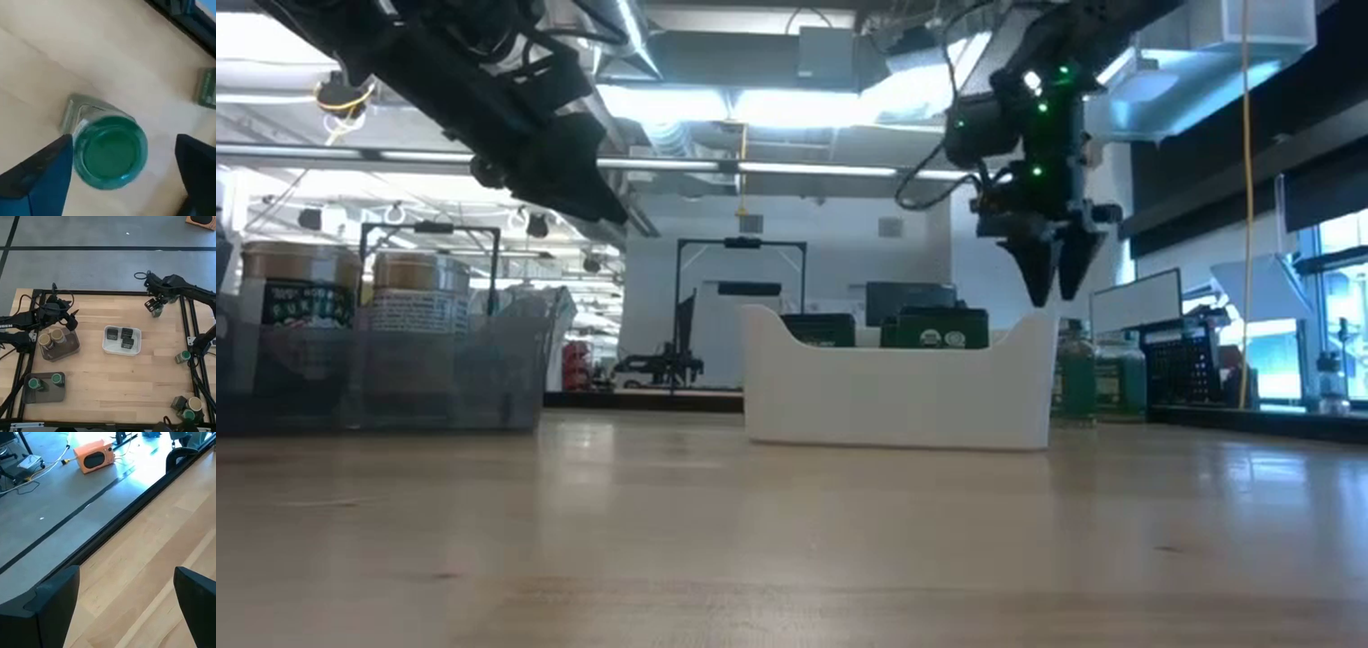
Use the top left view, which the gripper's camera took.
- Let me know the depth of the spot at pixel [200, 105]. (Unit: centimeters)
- Somewhere near 24.5 centimeters.
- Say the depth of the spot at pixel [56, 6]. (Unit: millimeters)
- It's roughly 205 millimeters from the lens.
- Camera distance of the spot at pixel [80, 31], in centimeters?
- 21.4 centimeters.
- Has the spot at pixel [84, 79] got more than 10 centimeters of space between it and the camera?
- Yes.
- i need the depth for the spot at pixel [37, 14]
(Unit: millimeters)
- Roughly 202 millimeters.
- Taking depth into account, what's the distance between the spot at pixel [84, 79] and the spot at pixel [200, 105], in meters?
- Somewhere around 0.127 meters.
